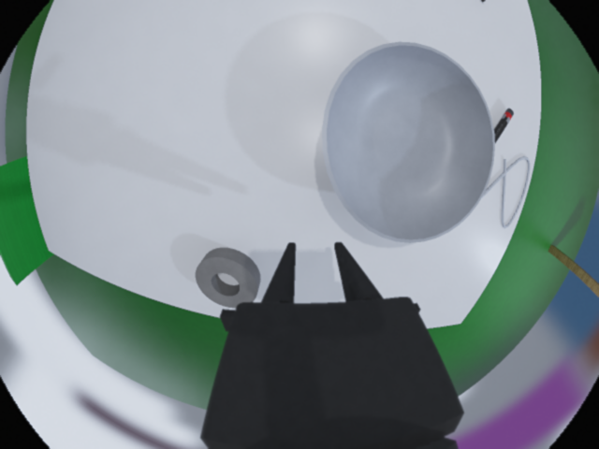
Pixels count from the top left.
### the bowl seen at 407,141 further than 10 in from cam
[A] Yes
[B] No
[B] No

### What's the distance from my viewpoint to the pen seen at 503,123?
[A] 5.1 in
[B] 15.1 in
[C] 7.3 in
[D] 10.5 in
[A] 5.1 in

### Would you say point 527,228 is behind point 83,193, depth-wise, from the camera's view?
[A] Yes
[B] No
[A] Yes

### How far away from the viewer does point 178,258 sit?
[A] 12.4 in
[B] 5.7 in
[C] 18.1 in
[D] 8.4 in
[D] 8.4 in

